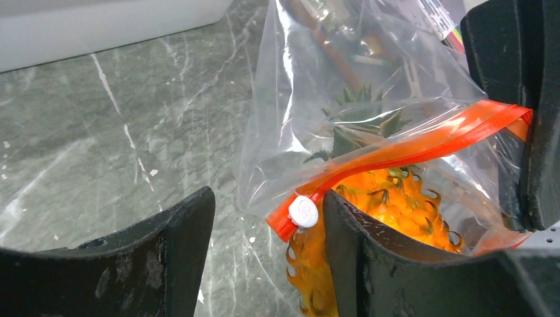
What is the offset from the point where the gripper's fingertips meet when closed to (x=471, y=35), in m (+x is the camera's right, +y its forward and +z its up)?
(0.110, 0.004, 0.085)

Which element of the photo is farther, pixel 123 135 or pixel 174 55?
pixel 174 55

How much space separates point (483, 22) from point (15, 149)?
1.237 ft

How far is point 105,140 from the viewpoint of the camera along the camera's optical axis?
1.001 feet

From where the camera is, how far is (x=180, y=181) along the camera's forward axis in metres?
0.33

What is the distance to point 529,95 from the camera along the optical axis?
0.12m

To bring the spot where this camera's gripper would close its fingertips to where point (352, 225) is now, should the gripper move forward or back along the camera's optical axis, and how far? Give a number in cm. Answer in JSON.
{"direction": "back", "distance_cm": 5.6}

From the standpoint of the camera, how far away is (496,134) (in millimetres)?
111

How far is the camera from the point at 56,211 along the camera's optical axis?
26.4 centimetres

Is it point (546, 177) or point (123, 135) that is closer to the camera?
point (546, 177)

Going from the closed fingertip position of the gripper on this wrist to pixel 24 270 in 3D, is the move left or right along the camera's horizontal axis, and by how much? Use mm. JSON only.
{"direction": "left", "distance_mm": 31}

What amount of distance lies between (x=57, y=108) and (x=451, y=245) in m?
0.36

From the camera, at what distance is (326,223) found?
12.7 cm

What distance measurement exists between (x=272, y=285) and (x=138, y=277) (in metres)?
0.31

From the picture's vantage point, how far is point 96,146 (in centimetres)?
29.9

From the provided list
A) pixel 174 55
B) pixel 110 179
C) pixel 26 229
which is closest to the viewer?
pixel 26 229

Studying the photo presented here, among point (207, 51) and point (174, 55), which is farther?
point (207, 51)

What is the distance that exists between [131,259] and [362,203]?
0.349ft

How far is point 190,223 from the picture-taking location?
0.10 metres

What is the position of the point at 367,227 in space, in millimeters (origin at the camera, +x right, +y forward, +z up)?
(29, 93, -22)

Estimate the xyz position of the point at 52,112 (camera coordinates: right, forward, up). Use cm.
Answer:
(-23.2, 28.8, 4.9)

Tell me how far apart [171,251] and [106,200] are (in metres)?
0.25

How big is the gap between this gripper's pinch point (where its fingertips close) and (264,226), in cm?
23.2

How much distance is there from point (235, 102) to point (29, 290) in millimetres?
385

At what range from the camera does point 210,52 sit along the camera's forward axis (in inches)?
16.44

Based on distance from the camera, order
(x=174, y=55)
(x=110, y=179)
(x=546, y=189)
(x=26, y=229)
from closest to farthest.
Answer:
(x=546, y=189) < (x=26, y=229) < (x=110, y=179) < (x=174, y=55)

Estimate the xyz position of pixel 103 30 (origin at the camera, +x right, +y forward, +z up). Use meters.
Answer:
(-0.184, 0.294, 0.135)
